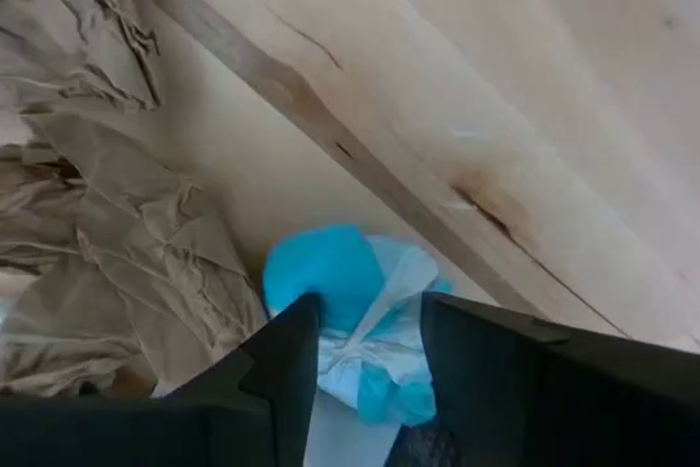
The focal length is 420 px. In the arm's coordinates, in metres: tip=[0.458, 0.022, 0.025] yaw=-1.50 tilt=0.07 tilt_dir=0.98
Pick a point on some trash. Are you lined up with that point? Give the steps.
Trash: pixel (370, 273)
Spot straight below the gripper: (370, 300)
Offset right in the picture ≈ -0.001 m
Offset up in the picture ≈ 0.007 m
Picture right, in the arm's axes = (cos(yaw), sin(yaw)) = (cos(-1.50), sin(-1.50)) = (0.071, -0.997)
Picture up, in the arm's axes = (-sin(yaw), cos(yaw)) = (0.997, 0.071)
Move = offset right × picture right + offset up × picture up = -0.001 × (0.071, -0.997) + 0.007 × (0.997, 0.071) = (0.007, 0.001) m
New position = tip + move = (0.458, 0.022) + (0.007, 0.001) = (0.465, 0.023) m
Distance to move = √(0.007² + 0.001²) = 0.007 m
Lined up (within 0.02 m)? 0.007 < 0.02, so yes
